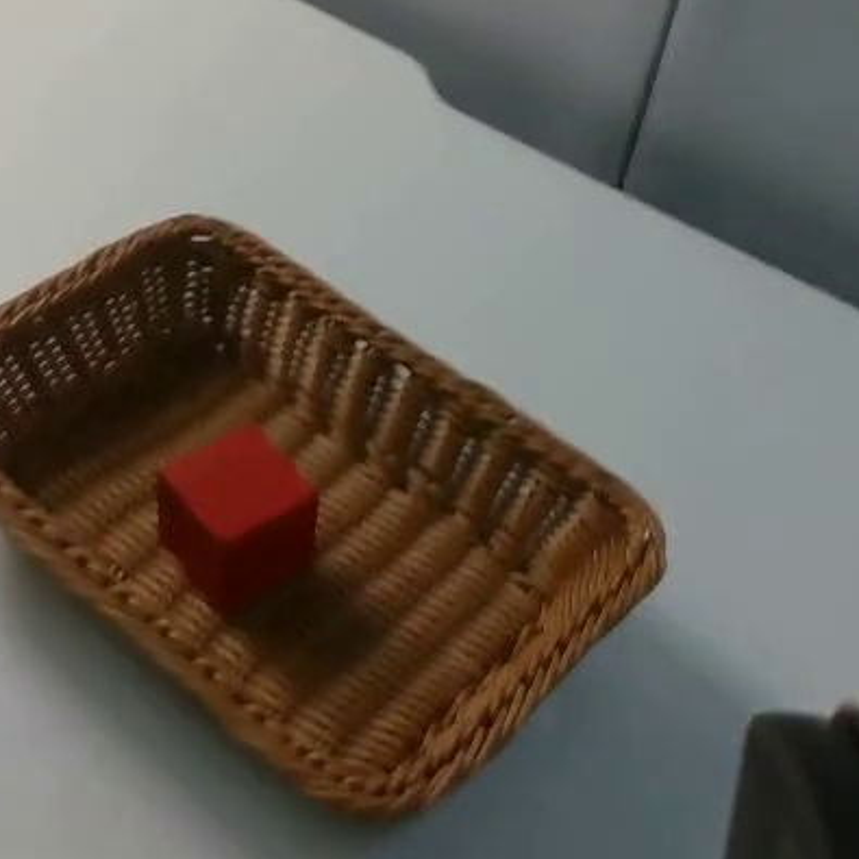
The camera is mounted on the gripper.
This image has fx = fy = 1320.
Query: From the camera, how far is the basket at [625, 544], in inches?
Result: 20.4 inches.
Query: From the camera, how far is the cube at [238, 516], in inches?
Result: 21.0 inches.
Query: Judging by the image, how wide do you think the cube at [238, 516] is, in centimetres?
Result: My estimate is 6.7 centimetres.
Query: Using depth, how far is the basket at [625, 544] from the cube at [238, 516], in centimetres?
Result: My estimate is 15.4 centimetres.
